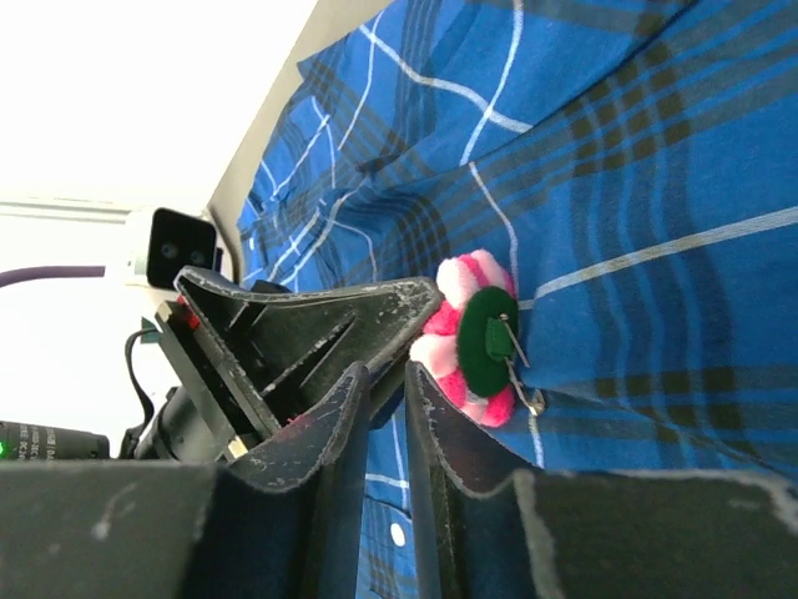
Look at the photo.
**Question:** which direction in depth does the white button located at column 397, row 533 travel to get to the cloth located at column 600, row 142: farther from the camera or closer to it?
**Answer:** closer

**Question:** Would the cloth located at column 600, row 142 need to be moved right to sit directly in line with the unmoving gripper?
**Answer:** no

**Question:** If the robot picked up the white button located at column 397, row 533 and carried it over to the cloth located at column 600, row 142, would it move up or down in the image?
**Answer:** up

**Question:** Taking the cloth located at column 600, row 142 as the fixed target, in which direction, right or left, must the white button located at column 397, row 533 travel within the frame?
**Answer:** right

